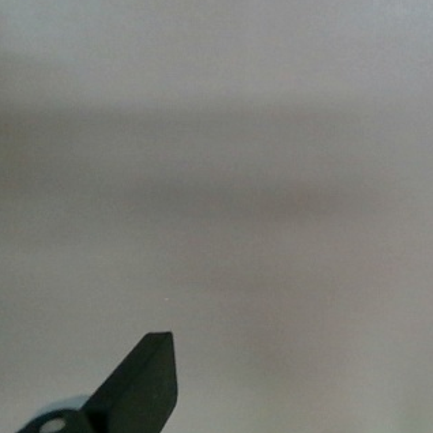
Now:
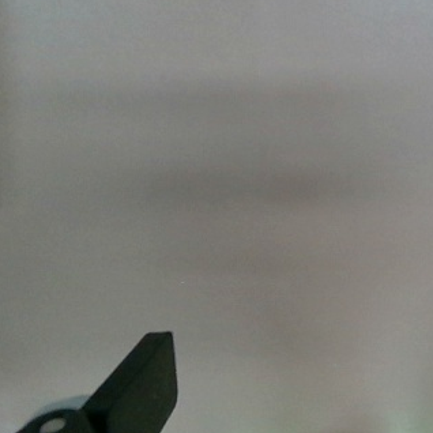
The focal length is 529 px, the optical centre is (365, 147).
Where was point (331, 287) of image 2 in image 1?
[315, 304]
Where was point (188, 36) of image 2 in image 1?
[176, 55]
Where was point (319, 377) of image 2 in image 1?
[302, 395]
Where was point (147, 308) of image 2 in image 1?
[132, 324]
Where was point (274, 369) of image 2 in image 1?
[258, 386]
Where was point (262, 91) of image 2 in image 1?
[248, 110]
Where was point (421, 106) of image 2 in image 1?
[404, 126]
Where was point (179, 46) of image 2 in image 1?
[167, 66]
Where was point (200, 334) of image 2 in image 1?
[184, 351]
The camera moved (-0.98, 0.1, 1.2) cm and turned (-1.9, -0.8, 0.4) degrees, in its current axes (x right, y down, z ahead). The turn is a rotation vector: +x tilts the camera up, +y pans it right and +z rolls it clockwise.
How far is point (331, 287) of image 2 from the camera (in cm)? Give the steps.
Same point in image 1: (315, 304)
Lens distortion: small
With the camera's turn undone = (315, 304) rotated by (1.9, 0.8, -0.4) degrees = (324, 285)
Parallax in x = 324 - 331 = -7 px, too small to triangulate
Depth by eye: about 64.2 cm
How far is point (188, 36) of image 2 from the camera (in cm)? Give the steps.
Same point in image 1: (176, 55)
Lens distortion: small
With the camera's turn undone = (176, 55) rotated by (1.9, 0.8, -0.4) degrees = (182, 39)
Parallax in x = 182 - 188 = -6 px, too small to triangulate
Depth by eye: about 57.6 cm
